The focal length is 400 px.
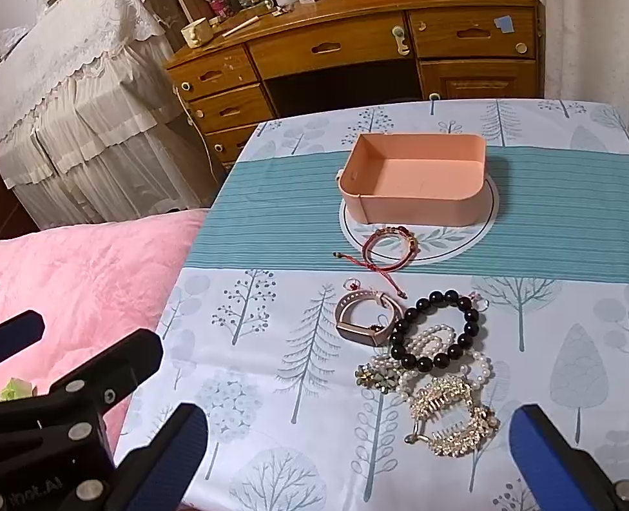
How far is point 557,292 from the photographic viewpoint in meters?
0.35

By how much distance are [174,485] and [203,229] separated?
546mm

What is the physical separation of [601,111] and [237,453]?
719 mm

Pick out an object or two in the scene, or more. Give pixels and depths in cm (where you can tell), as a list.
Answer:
- pink blanket (87, 278): 88.7 cm
- empty pink box (412, 178): 51.4 cm
- pink smart band (367, 318)
- black bead bracelet (438, 330)
- tree-print cloth (583, 368): 29.0 cm
- small brooch (377, 375): 36.1 cm

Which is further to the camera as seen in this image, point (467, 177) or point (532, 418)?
point (467, 177)

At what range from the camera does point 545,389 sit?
0.967 ft

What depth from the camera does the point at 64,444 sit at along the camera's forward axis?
0.254 feet

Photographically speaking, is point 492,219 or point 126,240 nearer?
point 492,219

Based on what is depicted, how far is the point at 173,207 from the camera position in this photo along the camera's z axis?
1662mm

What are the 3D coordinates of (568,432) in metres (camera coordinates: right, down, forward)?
(0.217, 0.149, 0.262)

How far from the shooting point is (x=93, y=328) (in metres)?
0.77

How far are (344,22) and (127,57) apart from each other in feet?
2.65

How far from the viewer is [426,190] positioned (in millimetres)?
492

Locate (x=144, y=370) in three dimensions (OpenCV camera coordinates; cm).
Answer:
(-6.6, 4.1, 13.5)

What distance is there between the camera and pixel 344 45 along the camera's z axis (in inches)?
39.94

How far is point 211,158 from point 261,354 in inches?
50.11

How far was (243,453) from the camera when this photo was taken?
1.177ft

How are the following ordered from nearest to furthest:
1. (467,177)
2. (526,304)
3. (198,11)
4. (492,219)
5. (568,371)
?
(568,371) < (526,304) < (492,219) < (467,177) < (198,11)
